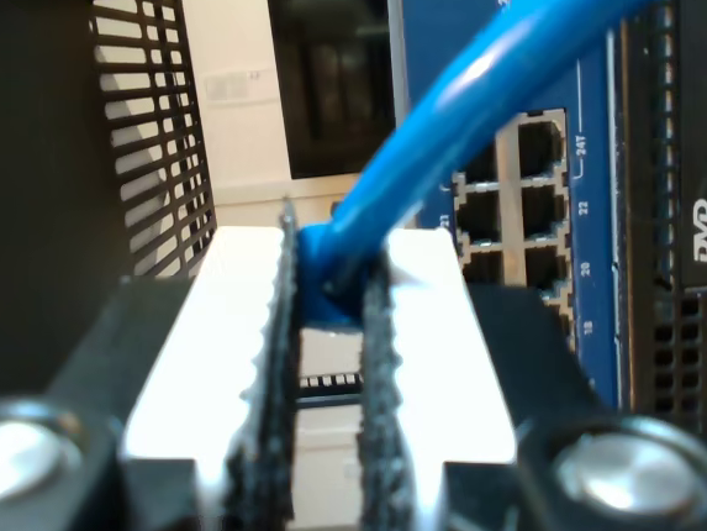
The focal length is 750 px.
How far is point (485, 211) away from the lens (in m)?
0.178

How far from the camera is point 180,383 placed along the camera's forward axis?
2.94 inches

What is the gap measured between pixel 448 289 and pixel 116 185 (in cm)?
35.8

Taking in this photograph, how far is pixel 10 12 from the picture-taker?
317 millimetres

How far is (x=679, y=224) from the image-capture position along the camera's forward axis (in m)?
0.165

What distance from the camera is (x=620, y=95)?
16.2cm

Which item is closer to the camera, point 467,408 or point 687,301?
point 467,408

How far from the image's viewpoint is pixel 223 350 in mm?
80

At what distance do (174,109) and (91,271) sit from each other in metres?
0.205

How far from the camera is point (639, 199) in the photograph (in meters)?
0.166

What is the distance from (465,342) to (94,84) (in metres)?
0.364

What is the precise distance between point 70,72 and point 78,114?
2.0 centimetres

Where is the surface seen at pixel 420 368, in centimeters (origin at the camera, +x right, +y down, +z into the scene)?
(0.7, 1.1, 7.7)

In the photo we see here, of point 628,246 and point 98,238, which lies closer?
point 628,246

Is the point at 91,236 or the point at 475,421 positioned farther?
the point at 91,236

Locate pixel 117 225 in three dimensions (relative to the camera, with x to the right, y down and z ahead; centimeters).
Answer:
(-12.9, -2.2, 41.4)

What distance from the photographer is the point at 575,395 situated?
0.074 m

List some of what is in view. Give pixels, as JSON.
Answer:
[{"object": "cable", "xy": [492, 95]}]
